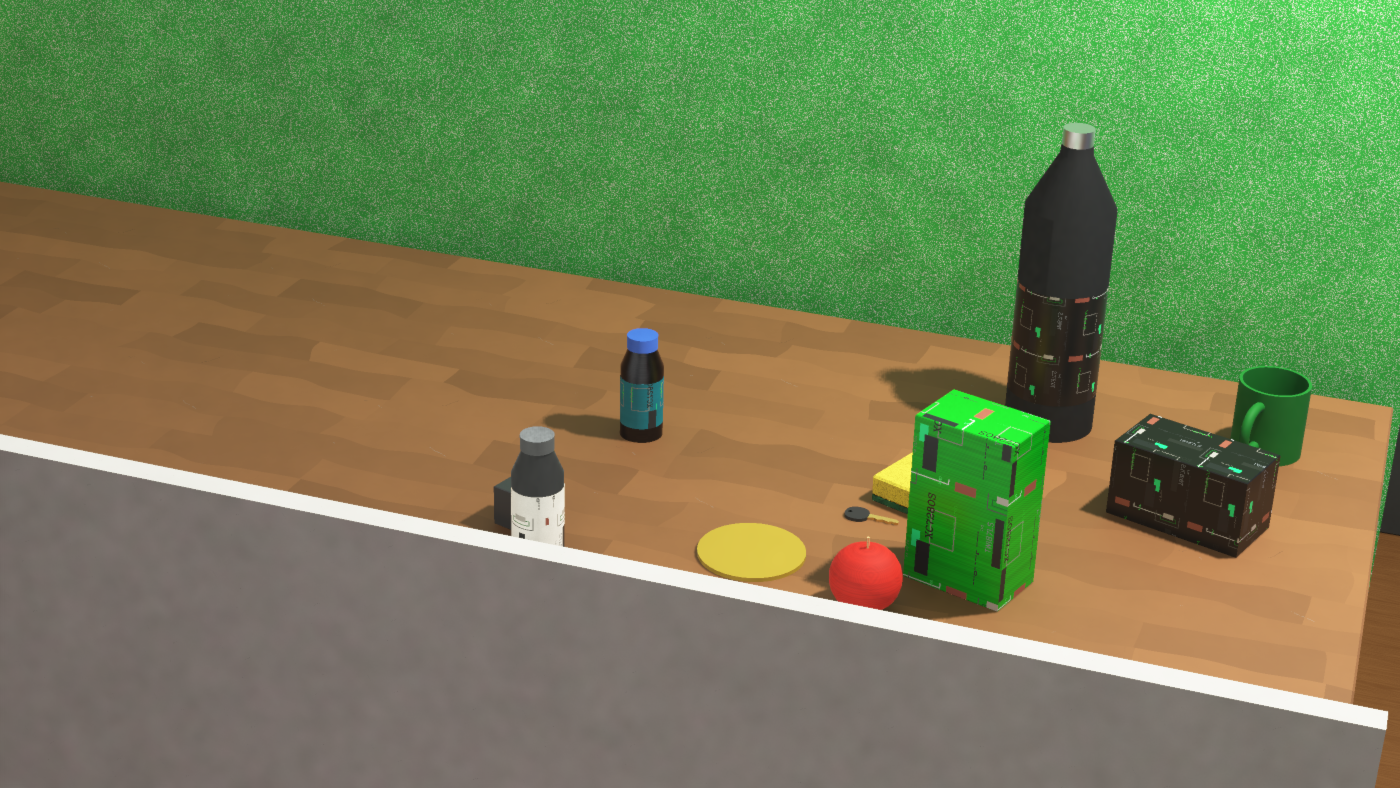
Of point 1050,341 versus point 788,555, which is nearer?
point 788,555

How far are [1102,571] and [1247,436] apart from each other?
0.814 ft

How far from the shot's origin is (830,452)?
2134 millimetres

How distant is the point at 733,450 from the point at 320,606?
68.3 cm

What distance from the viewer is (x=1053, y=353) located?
6.963 feet

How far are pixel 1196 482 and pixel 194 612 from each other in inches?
35.57

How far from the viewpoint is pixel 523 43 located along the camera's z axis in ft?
8.070

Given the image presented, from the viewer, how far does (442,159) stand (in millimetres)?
2556

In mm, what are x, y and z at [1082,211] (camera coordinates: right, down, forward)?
(359, -171, 2062)

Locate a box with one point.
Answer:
(975, 498)

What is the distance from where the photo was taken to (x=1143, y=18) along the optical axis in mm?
2219

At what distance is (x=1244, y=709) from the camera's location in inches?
51.91

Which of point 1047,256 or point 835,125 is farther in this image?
point 835,125

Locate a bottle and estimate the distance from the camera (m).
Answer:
(537, 489), 1.887 m

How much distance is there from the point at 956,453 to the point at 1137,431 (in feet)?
0.846

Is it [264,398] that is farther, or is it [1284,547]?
[264,398]

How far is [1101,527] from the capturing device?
2015 millimetres

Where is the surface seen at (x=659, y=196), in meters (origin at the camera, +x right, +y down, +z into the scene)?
(-0.046, -0.223, 2.483)

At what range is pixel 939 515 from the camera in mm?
1880
